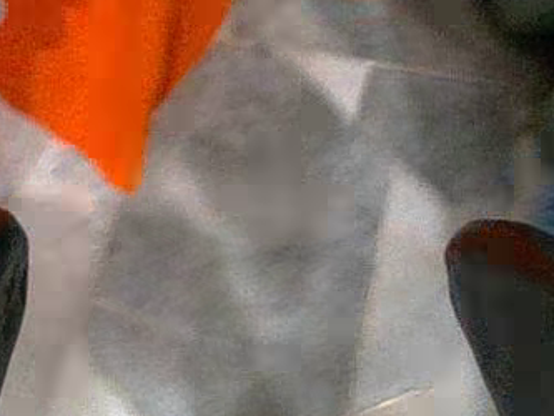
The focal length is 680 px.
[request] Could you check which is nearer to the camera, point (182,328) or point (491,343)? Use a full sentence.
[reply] Of point (491,343) and point (182,328), the one nearer the lens is point (491,343).
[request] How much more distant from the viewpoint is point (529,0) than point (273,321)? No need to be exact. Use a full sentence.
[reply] From the camera, point (529,0) is more distant than point (273,321) by 140 mm.
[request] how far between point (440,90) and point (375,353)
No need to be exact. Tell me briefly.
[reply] Straight-line distance, point (440,90) to point (375,353): 355 mm.
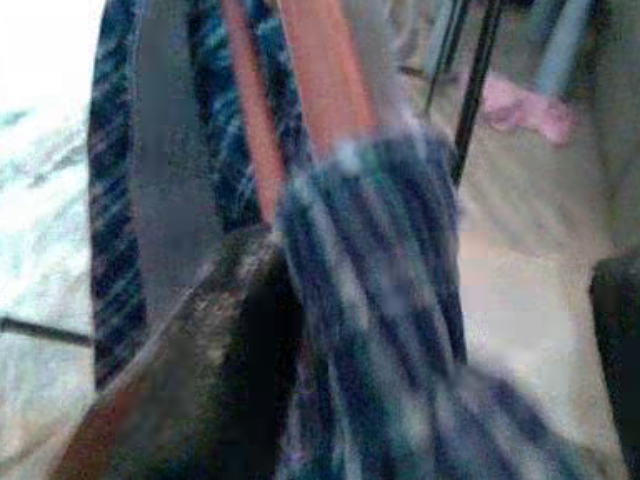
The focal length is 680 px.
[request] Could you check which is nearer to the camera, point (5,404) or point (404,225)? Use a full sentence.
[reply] Of point (404,225) and point (5,404), the one nearer the lens is point (404,225).
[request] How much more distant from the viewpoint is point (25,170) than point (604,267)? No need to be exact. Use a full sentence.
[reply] From the camera, point (25,170) is more distant than point (604,267) by 1010 mm.
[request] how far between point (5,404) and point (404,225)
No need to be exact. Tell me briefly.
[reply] Straight-line distance, point (5,404) to point (404,225): 929 mm.
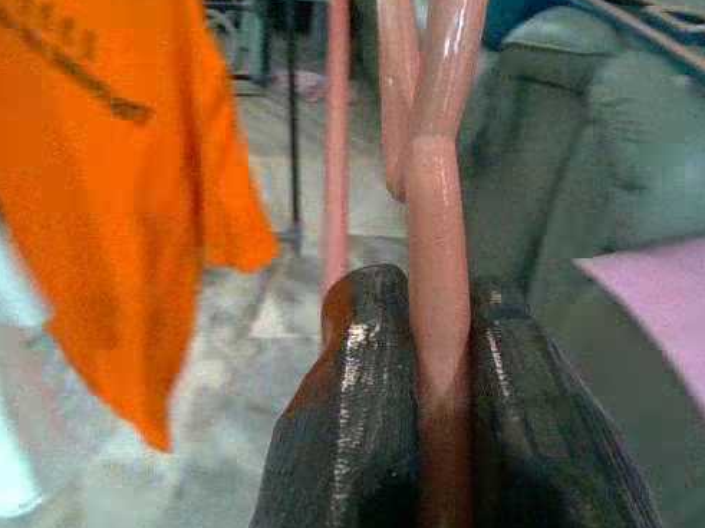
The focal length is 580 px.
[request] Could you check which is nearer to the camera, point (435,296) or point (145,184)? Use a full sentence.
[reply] Of point (145,184) and point (435,296), the one nearer the lens is point (435,296).
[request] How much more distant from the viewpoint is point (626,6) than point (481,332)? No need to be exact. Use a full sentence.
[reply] From the camera, point (626,6) is more distant than point (481,332) by 675 mm.
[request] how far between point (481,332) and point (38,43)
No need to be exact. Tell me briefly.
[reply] Straight-line distance, point (481,332) to point (38,43): 594 mm.
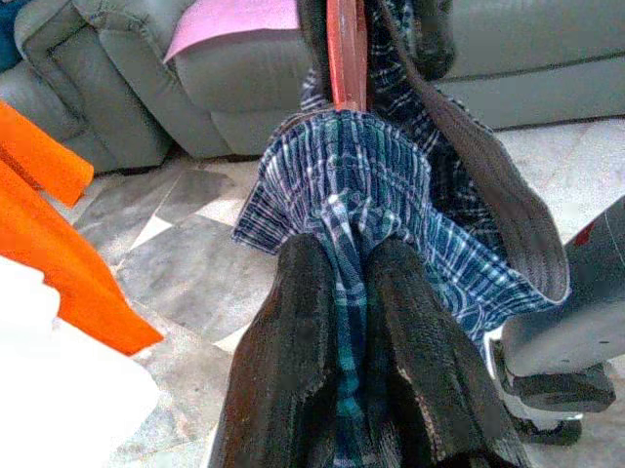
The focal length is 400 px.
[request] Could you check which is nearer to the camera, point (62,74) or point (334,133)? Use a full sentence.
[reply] Of point (334,133) and point (62,74), the one nearer the lens is point (334,133).
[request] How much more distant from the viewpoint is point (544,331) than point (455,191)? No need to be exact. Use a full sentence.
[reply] From the camera, point (544,331) is more distant than point (455,191) by 186 mm.
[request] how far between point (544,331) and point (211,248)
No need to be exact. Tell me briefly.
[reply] Straight-line distance, point (544,331) to point (211,248): 897 mm.
